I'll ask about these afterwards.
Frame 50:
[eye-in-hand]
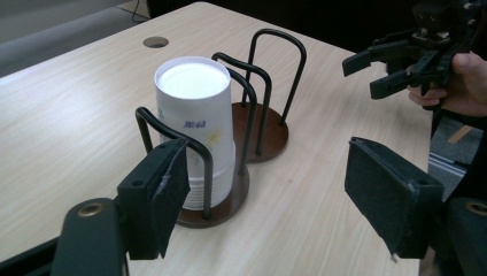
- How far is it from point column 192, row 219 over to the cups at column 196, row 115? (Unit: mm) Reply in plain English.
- About 121 millimeters, straight-line.
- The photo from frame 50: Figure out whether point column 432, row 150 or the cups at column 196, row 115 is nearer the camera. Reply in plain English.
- The cups at column 196, row 115, I think.
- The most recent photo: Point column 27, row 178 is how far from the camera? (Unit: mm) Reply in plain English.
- 269 millimeters or so.
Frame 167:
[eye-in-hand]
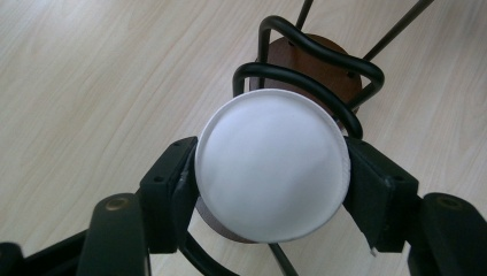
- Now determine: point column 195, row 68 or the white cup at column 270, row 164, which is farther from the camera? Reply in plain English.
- The farther one is point column 195, row 68.
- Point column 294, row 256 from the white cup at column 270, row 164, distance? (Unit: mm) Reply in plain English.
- I get 168 millimeters.
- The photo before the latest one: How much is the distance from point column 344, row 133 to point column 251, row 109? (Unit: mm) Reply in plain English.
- Just about 204 millimeters.
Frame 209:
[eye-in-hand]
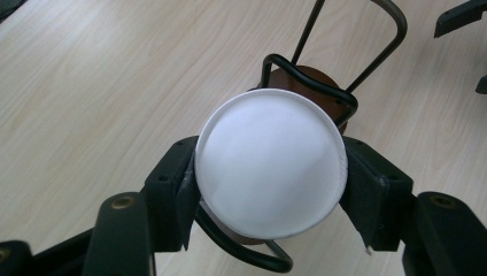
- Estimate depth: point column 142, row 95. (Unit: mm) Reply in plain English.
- Its depth is about 283 millimeters.
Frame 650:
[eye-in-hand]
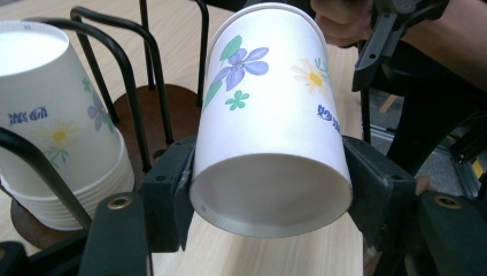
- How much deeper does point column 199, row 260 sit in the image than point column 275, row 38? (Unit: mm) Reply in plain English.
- Just about 104 millimeters.
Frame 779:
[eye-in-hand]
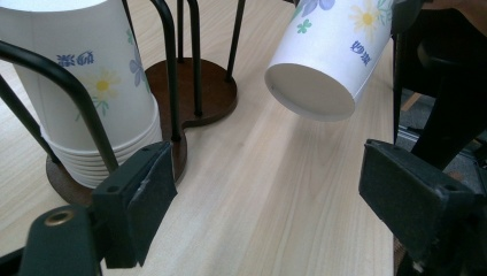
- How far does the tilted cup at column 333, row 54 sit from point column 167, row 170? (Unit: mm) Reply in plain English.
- Close to 93 millimeters.
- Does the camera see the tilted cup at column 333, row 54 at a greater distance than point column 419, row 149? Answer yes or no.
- No.
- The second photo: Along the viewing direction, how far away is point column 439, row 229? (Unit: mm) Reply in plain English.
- 55 millimeters.
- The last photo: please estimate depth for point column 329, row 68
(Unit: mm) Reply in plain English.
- About 119 millimeters.
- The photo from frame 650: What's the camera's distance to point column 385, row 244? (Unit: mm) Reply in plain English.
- It's 69 millimeters away.
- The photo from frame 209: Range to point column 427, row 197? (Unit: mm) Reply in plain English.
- Somewhere near 66 millimeters.
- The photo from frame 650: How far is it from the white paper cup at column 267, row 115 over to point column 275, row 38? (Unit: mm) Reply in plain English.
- Somewhere around 34 millimeters.
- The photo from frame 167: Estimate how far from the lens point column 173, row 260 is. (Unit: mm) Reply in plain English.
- Somewhere near 214 millimeters.
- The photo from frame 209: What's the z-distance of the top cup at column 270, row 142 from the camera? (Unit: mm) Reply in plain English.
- Somewhere near 84 millimeters.
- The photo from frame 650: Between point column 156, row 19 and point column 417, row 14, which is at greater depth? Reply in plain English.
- My answer is point column 156, row 19.
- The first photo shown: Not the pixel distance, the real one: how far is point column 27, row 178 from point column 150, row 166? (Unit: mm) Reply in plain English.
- Approximately 284 millimeters.
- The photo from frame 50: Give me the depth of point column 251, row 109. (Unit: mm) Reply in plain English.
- About 217 millimeters from the camera.
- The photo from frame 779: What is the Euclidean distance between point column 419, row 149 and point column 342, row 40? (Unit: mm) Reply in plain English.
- About 438 millimeters.
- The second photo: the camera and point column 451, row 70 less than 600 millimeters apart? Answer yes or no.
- Yes.
